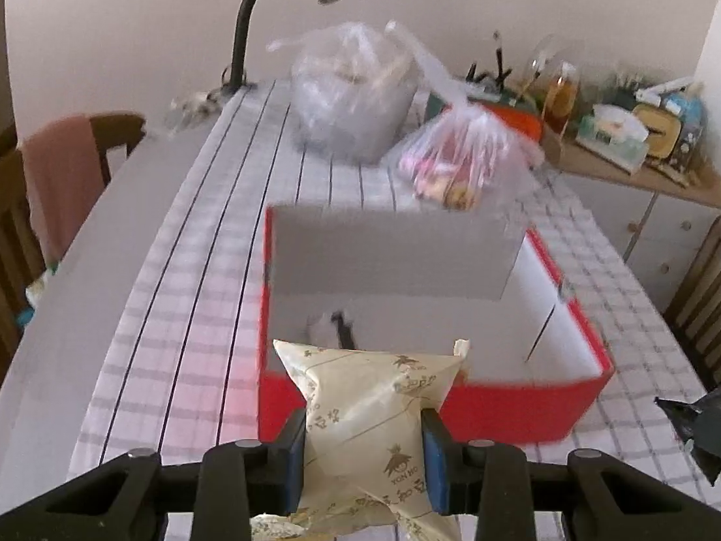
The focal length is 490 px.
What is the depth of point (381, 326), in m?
0.501
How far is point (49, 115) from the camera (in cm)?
97.3
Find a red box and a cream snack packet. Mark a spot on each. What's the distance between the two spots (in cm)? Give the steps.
Red box: at (414, 282), depth ≈ 53.1 cm
Cream snack packet: at (363, 447), depth ≈ 12.5 cm
Difference in the image plane ≈ 8.2 cm
Depth difference = 53.1 − 12.5 = 40.6 cm
Total distance = √(difference in the image plane² + depth difference²) = √(8.2² + 40.6²) = 41.4 cm
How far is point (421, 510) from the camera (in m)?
0.121
